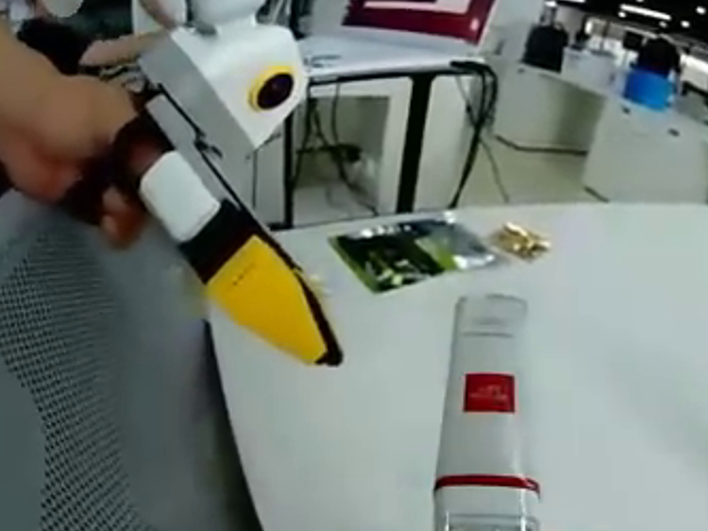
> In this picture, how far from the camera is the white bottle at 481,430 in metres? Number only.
0.112
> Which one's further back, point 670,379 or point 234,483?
point 670,379
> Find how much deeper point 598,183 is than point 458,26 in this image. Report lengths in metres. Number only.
2.190
